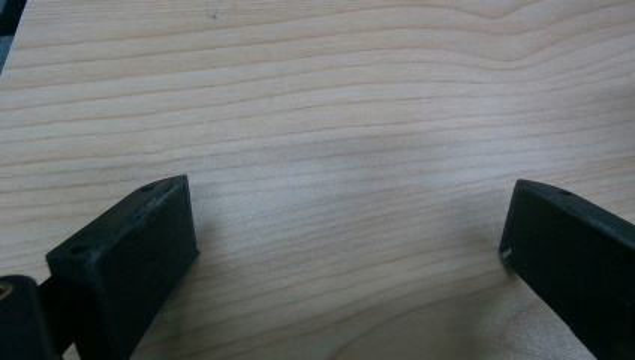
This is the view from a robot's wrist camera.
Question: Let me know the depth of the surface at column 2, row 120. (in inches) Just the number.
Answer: 4.8

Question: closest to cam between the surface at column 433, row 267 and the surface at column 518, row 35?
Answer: surface at column 433, row 267

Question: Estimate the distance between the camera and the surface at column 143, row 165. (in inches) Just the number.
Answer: 4.5

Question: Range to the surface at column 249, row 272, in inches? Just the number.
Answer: 4.0

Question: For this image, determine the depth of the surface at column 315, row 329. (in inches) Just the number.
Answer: 3.8

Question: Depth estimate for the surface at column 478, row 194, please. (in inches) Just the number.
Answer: 4.4

